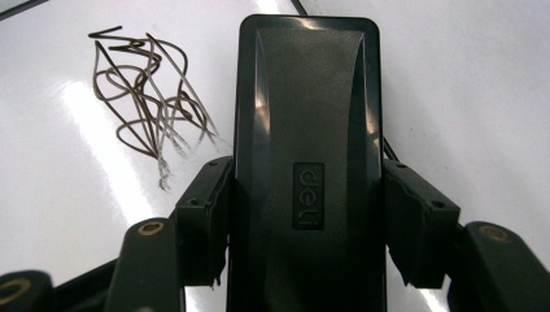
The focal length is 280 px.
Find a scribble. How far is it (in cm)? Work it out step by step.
Location: (147, 91)
Edge pixels: (115, 27), (182, 155)
Size in the image = sqrt((182 - 115)^2 + (155 - 27)^2) = 144 px
Real size ≈ 6.5 cm
Distance from the camera = focal length * real size / size in the image = 280 * 6.5 / 144 = 12.6 cm
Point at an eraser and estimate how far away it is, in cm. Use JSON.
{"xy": [305, 98], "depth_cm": 8.1}
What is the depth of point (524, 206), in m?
0.128
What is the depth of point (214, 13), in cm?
12.8
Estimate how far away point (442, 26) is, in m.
0.138
